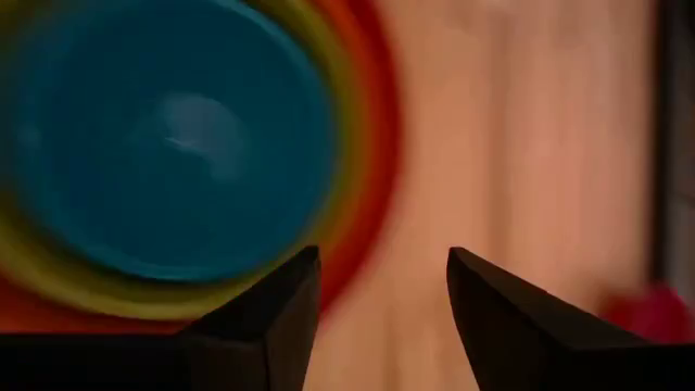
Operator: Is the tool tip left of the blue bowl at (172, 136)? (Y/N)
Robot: N
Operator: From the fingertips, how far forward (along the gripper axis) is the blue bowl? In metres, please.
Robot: ~0.132 m
